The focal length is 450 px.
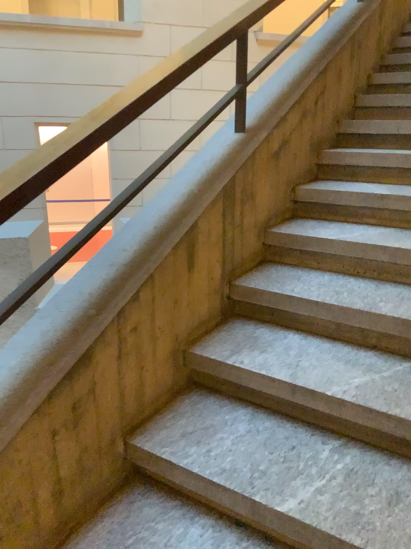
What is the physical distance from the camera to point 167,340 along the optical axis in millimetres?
1498

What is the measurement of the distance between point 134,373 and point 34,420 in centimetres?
36

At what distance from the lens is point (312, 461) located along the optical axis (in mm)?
1257

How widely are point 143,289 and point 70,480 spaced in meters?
0.55

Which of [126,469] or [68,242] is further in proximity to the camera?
[126,469]

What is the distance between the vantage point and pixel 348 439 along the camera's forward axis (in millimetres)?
1346

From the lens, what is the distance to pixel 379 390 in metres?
1.33

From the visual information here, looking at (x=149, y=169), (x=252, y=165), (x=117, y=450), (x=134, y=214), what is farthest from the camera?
(x=252, y=165)

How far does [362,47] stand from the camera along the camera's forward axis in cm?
287

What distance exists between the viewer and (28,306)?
1181 mm

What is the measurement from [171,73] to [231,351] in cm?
93

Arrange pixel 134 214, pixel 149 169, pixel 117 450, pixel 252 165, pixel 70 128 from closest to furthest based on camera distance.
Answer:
pixel 70 128 → pixel 117 450 → pixel 149 169 → pixel 134 214 → pixel 252 165

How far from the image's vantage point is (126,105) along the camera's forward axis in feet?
4.14

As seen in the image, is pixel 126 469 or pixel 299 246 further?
pixel 299 246

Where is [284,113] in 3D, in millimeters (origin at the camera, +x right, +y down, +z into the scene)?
(365, -704, 2066)

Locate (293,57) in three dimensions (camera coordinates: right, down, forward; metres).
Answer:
(0.47, -1.12, 2.42)

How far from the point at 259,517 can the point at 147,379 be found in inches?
19.9

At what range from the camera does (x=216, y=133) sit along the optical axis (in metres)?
1.95

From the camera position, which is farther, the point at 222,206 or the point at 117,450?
the point at 222,206

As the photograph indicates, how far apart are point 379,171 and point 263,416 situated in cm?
146

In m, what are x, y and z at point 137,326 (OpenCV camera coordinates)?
(-0.20, 0.17, 1.34)

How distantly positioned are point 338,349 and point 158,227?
751 mm

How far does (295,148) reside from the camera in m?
2.20
